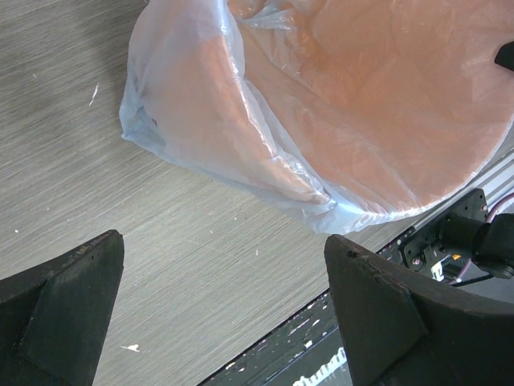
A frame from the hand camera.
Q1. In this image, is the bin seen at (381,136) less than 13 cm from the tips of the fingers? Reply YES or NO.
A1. NO

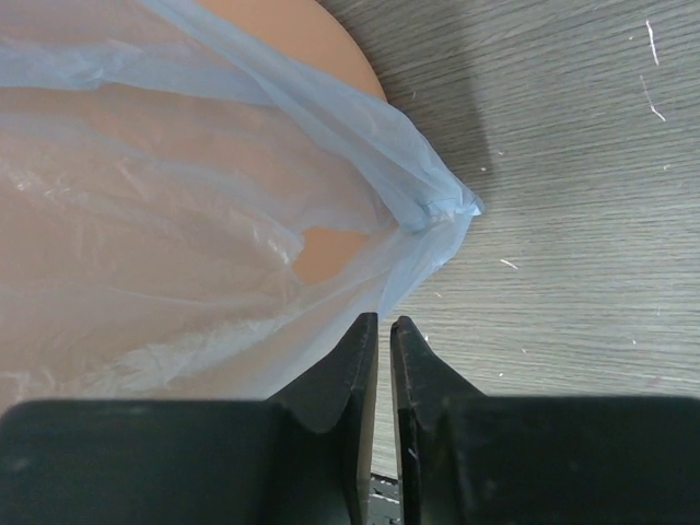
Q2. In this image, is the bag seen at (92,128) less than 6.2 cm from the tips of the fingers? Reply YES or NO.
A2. NO

